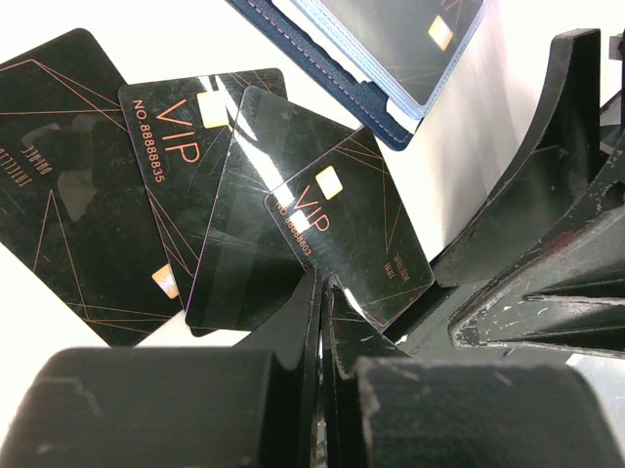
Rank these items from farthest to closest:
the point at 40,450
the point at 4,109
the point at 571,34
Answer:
the point at 571,34
the point at 4,109
the point at 40,450

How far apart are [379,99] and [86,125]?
0.330ft

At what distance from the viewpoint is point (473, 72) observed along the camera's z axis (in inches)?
6.95

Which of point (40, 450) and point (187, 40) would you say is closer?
point (40, 450)

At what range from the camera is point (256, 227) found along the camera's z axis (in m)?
0.138

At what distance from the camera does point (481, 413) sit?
0.100 ft

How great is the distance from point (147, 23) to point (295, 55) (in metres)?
0.046

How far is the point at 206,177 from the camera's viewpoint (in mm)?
126

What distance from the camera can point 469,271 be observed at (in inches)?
7.49

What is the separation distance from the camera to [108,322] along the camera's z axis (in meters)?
0.121

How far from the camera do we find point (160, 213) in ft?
0.399

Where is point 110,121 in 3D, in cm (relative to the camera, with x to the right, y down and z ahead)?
(-6.1, -3.3, 11.1)

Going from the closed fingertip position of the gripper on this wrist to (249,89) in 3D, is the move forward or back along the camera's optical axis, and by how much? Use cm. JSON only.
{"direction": "back", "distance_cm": 2.1}

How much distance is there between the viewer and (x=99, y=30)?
106 millimetres

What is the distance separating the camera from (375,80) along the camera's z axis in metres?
0.141

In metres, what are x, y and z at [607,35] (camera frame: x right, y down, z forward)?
(0.170, -0.117, 0.222)

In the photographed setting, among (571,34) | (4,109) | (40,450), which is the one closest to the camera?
(40,450)

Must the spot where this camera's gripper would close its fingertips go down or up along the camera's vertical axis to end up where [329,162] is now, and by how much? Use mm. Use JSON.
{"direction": "up", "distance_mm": 47}

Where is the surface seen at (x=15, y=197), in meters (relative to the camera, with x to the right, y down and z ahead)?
(-0.083, -0.010, 0.104)

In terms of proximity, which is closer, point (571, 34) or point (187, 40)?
point (187, 40)

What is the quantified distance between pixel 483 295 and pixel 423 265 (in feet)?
0.128

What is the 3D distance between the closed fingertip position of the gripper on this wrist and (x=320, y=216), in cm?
2.6

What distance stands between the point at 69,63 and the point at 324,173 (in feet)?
0.284

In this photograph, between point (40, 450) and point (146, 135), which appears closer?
point (40, 450)

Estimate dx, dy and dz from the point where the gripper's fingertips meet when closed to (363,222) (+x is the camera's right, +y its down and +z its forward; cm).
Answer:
(1.9, -2.4, 1.2)

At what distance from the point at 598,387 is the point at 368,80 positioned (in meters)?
0.306

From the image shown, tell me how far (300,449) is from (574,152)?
0.162 m
